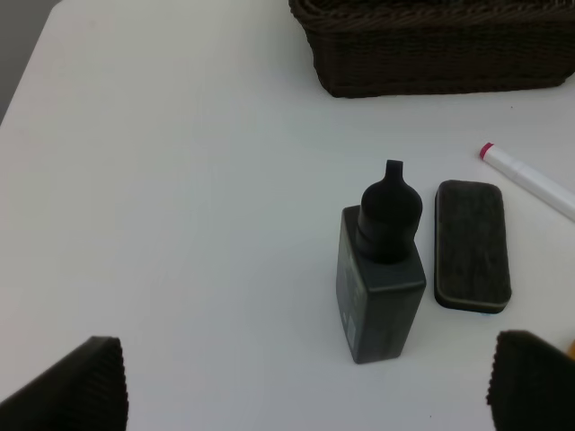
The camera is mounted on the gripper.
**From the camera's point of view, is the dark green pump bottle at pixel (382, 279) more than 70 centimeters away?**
Nope.

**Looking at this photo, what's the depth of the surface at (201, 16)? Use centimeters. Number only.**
61.9

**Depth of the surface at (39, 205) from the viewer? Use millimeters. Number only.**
467

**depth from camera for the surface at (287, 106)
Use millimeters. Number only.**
532

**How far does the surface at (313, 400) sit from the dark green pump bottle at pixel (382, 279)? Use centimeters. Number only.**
11.7

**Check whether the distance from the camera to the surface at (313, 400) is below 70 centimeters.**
Yep.

